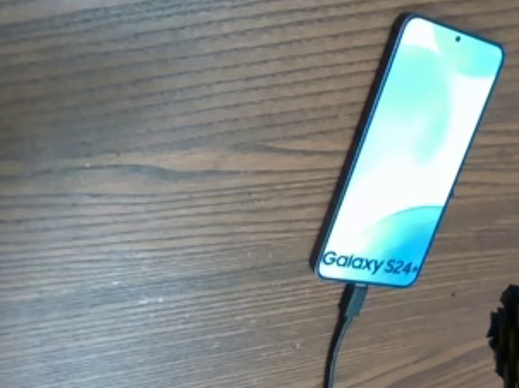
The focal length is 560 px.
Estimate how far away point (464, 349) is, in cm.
39.6
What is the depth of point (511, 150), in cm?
35.7
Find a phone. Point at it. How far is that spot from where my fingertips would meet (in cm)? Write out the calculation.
Where the fingertips would meet: pixel (232, 319), depth ≈ 9.5 cm
Phone: pixel (440, 62), depth ≈ 30.8 cm
Ahead = object depth - fingertip depth = 30.8 - 9.5 = 21.3 cm
Right of the fingertips ≈ 11.2 cm
Down from the fingertips ≈ -6.6 cm
Total distance = sqrt(ahead^2 + right^2 + down^2) = sqrt(21.3^2 + 11.2^2 + (-6.6)^2) = 25.0 cm
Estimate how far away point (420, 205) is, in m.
0.331
